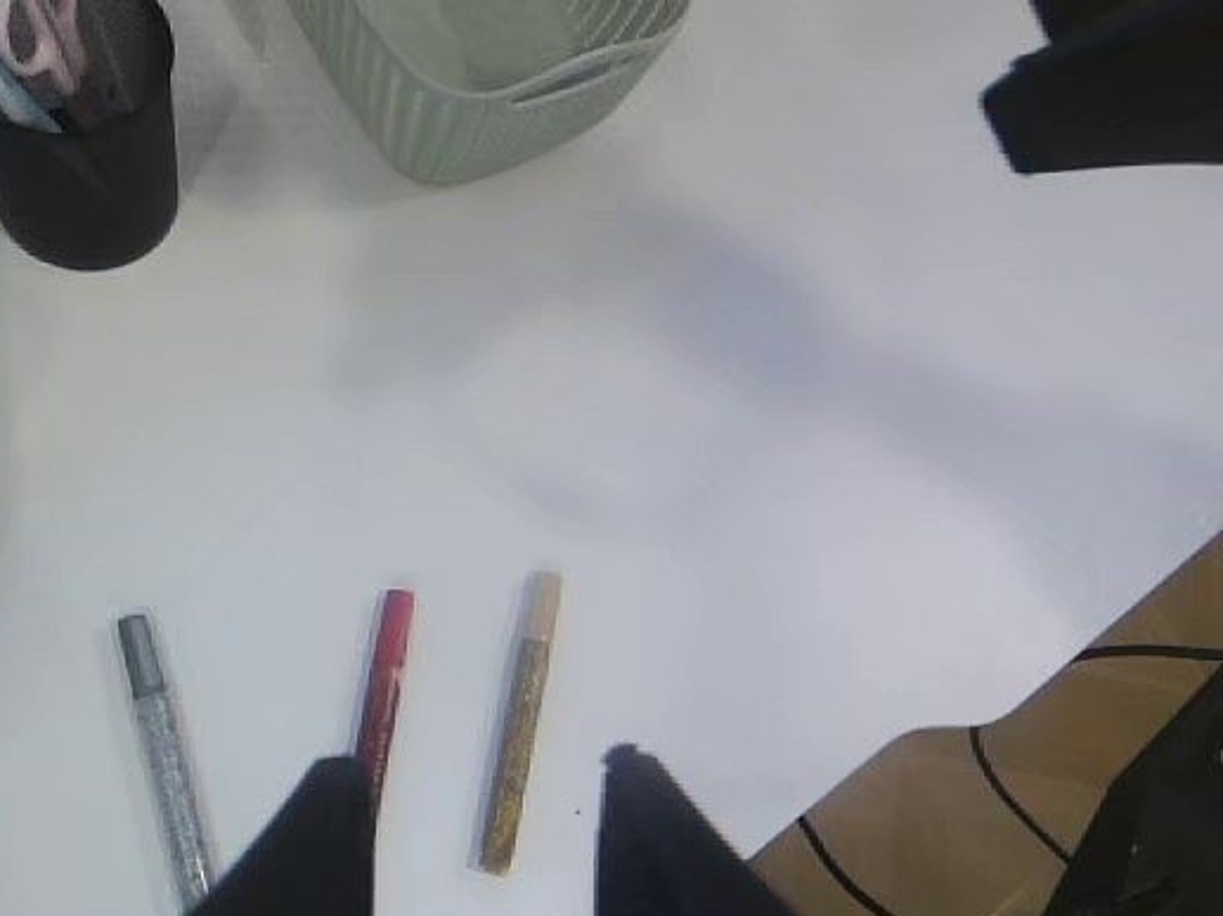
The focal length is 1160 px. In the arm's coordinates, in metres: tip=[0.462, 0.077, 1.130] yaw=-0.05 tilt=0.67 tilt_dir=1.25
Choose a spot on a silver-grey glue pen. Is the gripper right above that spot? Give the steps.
Silver-grey glue pen: pixel (169, 770)
Where the gripper would land: (286, 853)
Offset right in the image ≈ -0.048 m
Offset up in the image ≈ 0.031 m
Image right, in the arm's axes = (cos(yaw), sin(yaw)) = (cos(-0.05), sin(-0.05)) = (0.999, -0.050)
Image up, in the arm's axes = (-sin(yaw), cos(yaw)) = (0.050, 0.999)
Move = offset right · image right + offset up · image up = -0.048 · (0.999, -0.050) + 0.031 · (0.050, 0.999) = (-0.046, 0.033) m
Goal = tip + move = (0.462, 0.077) + (-0.046, 0.033) = (0.416, 0.110) m
Distance to move = √((-0.046)² + 0.033²) = 0.057 m
Lined up (within 0.02 m)? 0.057 ≥ 0.02, so no
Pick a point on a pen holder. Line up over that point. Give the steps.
Pen holder: pixel (83, 200)
Where the gripper would land: (286, 853)
Offset right in the image ≈ -0.095 m
Offset up in the image ≈ 0.251 m
Image right, in the arm's axes = (cos(yaw), sin(yaw)) = (cos(-0.05), sin(-0.05)) = (0.999, -0.050)
Image up, in the arm's axes = (-sin(yaw), cos(yaw)) = (0.050, 0.999)
Move = offset right · image right + offset up · image up = -0.095 · (0.999, -0.050) + 0.251 · (0.050, 0.999) = (-0.082, 0.255) m
Goal = tip + move = (0.462, 0.077) + (-0.082, 0.255) = (0.380, 0.332) m
Distance to move = √((-0.082)² + 0.255²) = 0.268 m
Lined up already (within 0.02 m)? 0.268 ≥ 0.02, so no
